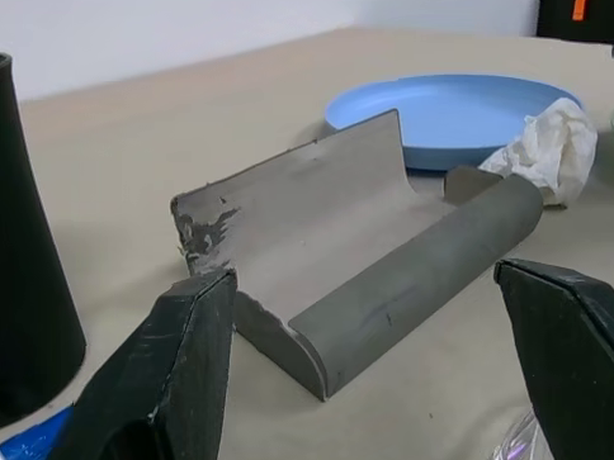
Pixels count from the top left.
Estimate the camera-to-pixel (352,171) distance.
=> 0.272 m
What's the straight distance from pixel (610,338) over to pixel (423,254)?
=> 0.138 m
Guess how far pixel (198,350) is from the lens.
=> 0.076 m
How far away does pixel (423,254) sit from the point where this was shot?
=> 0.205 m
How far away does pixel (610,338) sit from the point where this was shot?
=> 0.067 m
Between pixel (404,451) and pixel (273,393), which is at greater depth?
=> pixel (273,393)
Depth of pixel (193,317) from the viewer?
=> 0.077 m
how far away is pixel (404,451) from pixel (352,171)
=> 0.155 m
